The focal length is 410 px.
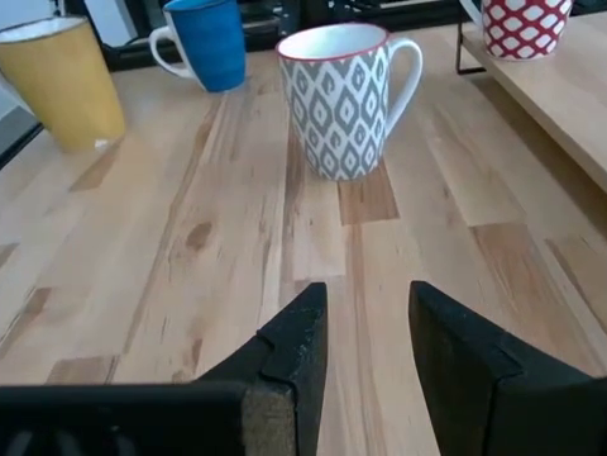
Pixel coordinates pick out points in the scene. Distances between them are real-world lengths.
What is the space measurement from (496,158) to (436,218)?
0.095m

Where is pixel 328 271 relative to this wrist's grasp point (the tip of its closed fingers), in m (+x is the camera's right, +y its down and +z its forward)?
(-0.002, 0.010, 0.162)

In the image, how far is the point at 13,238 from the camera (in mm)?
357

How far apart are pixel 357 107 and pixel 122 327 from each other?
0.219 meters

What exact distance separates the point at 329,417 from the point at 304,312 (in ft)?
0.441

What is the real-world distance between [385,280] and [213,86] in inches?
15.49

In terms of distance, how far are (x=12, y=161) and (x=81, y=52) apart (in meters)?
0.154

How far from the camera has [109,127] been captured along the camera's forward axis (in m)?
0.473

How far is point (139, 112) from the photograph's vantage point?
0.533 meters

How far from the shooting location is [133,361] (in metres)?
0.242

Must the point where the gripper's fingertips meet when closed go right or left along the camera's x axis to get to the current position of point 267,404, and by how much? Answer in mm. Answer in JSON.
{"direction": "left", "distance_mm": 22}

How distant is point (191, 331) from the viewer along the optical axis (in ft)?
0.824

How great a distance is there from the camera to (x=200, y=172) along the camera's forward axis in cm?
39.3

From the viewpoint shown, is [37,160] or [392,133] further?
[37,160]

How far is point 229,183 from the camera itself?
37.3cm

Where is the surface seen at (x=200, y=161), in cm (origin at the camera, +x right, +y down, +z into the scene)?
(-10.0, -6.5, 41.0)

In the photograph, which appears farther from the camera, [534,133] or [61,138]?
[61,138]

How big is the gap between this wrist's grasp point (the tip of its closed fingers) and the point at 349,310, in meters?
0.138

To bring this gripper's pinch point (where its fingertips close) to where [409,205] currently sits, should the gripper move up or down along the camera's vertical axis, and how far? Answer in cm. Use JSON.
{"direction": "up", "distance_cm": 3.6}

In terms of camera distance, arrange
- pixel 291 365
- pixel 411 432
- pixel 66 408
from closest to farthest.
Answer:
pixel 66 408 < pixel 291 365 < pixel 411 432

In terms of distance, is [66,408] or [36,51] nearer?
[66,408]

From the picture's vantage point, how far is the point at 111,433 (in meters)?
0.038

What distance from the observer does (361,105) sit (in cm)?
30.6

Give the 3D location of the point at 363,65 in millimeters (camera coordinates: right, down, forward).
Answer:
(43, -114, 287)

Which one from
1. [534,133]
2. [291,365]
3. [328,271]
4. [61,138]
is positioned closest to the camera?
[291,365]

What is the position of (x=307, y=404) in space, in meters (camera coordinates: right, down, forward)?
(0.001, 0.030, 0.070)

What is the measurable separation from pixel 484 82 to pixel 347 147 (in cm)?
23.4
